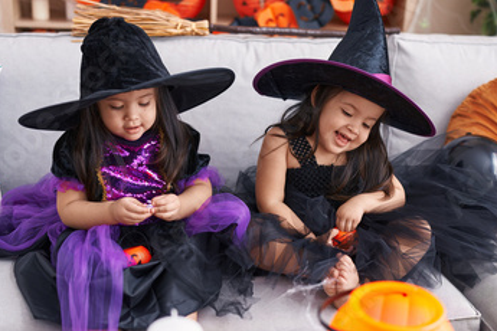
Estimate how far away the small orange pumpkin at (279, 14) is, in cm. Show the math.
Edges: (255, 17), (295, 17)
True size ~ 20.5 cm
Size in the image = 295 - 255 = 40 px
Focal length ~ 560 px
Depth = focal length * true size / size in the image = 560 * 20.5 / 40 = 287.0 cm
